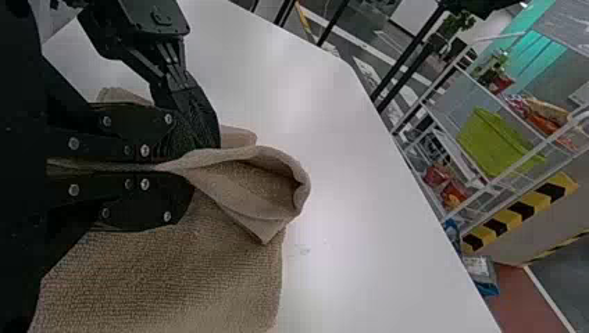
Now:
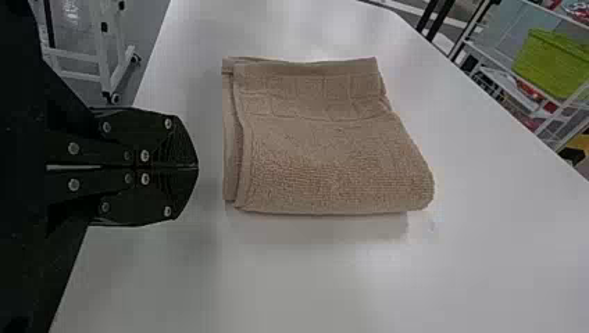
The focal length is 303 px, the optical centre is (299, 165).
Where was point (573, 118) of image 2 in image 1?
[500, 194]
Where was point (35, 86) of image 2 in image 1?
on the gripper
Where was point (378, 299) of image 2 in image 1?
out of view
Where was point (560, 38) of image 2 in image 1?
[498, 121]
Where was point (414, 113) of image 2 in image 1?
[319, 181]
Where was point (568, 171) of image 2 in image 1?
[457, 266]
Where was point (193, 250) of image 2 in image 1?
out of view
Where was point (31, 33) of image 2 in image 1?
on the gripper
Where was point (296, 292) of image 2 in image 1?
out of view
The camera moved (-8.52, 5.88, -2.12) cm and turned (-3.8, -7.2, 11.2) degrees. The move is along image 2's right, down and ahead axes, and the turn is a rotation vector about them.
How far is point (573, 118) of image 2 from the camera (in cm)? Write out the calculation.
Match in image 1: (500, 194)
Lens distortion: small
With the camera's turn undone = (500, 194) rotated by (3.8, 7.2, -11.2) degrees = (560, 128)
Shift in x = 560 - 573 = -13 px
Pixels from centre = 560 - 299 = 261 px
Depth = (focal length * move right - pixels from centre * move ahead) / shift = (303 * (-8.52) - 261 * (-2.12)) / (-13) = (-2581.56 - (-553.32)) / (-13) = -2028.24 / (-13) = 156.0 cm
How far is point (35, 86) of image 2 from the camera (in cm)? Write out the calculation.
Match in image 1: it moves with the camera, so can't triangulate
Depth by eye: about 9.0 cm
